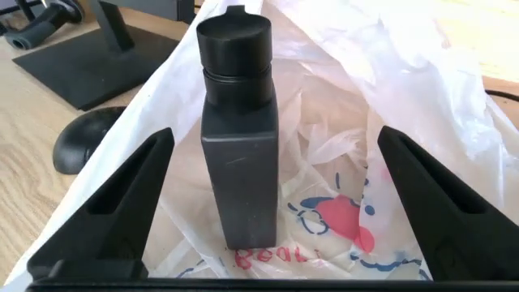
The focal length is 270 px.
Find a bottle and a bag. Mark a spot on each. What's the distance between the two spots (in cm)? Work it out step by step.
Bottle: pixel (239, 154), depth ≈ 11.1 cm
Bag: pixel (389, 81), depth ≈ 17.4 cm
Gap across the image ≈ 10.4 cm
Depth gap = 17.4 - 11.1 = 6.3 cm
Total distance = √(gap across the image² + depth gap²) = √(10.4² + 6.3²) = 12.2 cm
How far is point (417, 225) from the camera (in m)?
0.090
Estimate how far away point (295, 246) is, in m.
0.172
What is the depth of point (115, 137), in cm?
14.3
